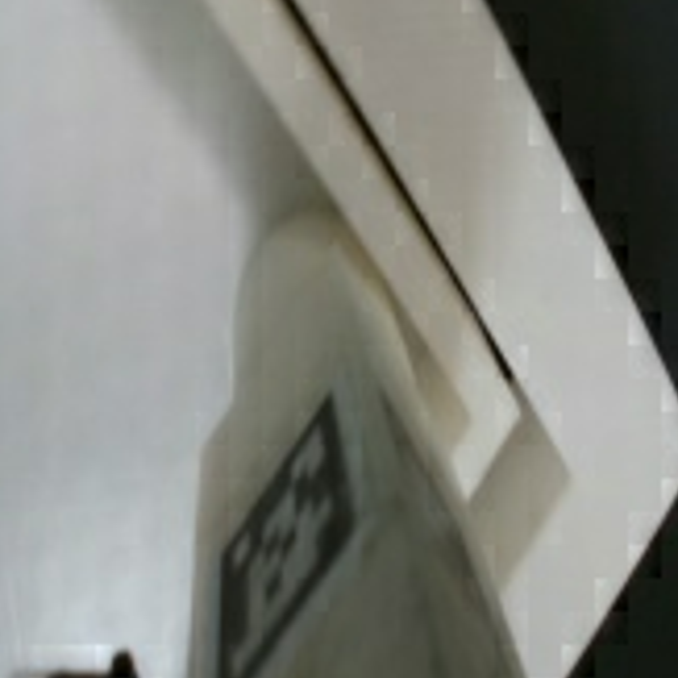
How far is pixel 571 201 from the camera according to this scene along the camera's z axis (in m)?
0.110

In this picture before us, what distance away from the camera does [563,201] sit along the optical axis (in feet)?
0.360

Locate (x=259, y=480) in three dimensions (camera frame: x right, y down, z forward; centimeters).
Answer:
(-1.0, 1.0, 8.6)

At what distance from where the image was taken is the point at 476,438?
0.119 metres

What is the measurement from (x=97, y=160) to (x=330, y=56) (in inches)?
1.96

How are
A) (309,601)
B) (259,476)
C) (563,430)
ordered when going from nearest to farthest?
(309,601), (259,476), (563,430)

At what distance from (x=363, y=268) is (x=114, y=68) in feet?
0.163

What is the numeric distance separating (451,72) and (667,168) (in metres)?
0.067

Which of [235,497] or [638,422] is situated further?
[638,422]

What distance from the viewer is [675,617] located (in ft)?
0.554

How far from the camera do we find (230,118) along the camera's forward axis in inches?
4.97

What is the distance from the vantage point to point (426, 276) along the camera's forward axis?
0.112 metres

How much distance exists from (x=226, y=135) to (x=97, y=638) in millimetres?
70

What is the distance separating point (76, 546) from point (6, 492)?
0.58 inches

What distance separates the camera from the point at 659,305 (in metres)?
0.148

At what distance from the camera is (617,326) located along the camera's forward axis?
0.116 m

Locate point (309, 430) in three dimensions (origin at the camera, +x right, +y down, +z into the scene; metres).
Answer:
(-0.004, 0.007, 0.083)

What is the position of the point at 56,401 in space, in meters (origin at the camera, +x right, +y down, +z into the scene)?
(-0.056, 0.007, 0.134)

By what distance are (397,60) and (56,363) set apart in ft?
0.250

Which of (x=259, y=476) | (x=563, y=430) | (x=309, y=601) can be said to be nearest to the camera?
(x=309, y=601)

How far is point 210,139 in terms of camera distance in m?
0.127

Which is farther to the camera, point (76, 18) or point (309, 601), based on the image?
point (76, 18)

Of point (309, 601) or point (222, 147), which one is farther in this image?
point (222, 147)
